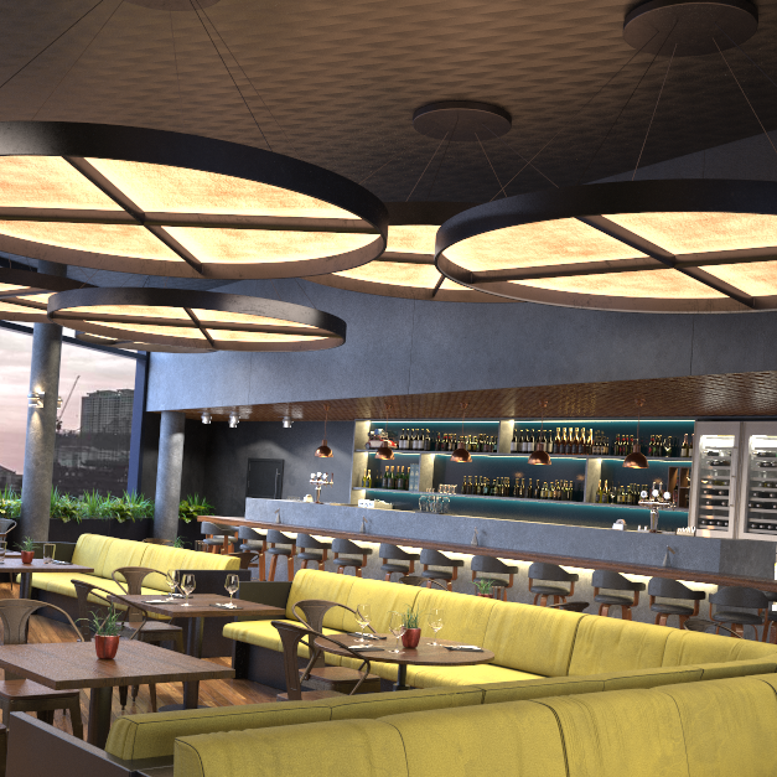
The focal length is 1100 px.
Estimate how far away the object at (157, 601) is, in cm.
745.7
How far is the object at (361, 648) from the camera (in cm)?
596.3
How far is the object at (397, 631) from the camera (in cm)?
592.7
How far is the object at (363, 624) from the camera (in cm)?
626.9
